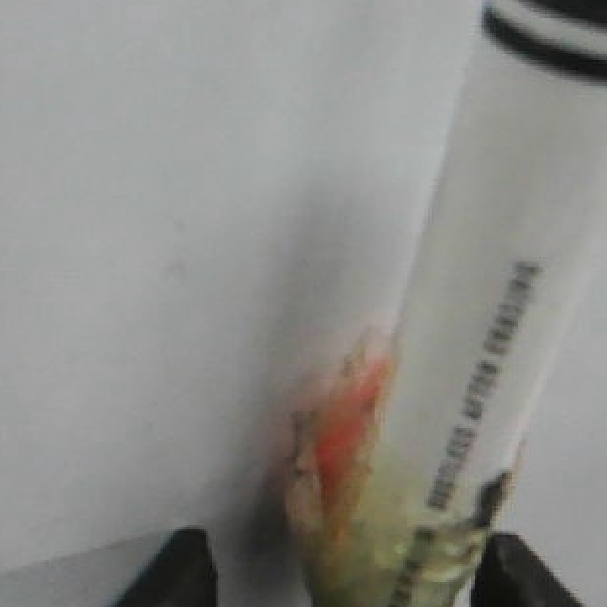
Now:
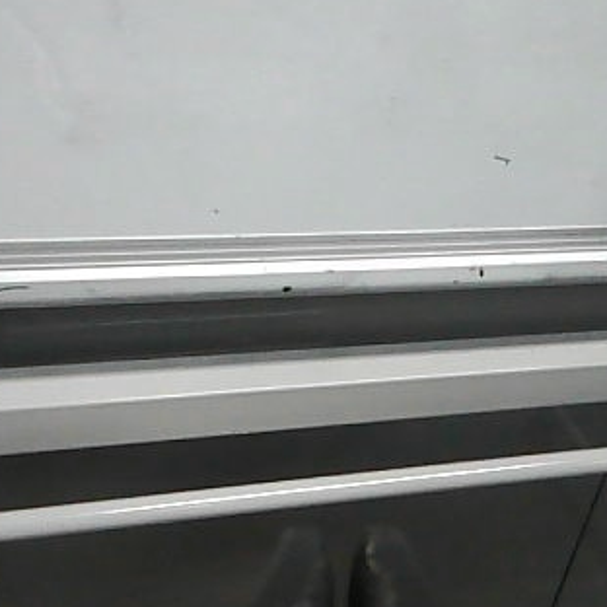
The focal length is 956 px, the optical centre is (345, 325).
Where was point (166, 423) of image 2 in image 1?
out of view
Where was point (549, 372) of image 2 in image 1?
out of view
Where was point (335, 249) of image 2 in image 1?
out of view
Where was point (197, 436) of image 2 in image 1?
out of view
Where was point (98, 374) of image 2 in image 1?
out of view
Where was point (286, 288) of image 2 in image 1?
out of view
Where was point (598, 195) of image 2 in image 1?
out of view
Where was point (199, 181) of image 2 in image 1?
out of view
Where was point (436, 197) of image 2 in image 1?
out of view
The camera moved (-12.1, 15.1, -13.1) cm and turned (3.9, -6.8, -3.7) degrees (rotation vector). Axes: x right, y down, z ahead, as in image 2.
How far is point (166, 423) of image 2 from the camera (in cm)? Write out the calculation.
In image 1: out of view, so can't triangulate
Estimated depth ~ 30.1 cm
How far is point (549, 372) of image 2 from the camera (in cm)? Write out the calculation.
In image 1: out of view, so can't triangulate
Estimated depth ~ 33.9 cm
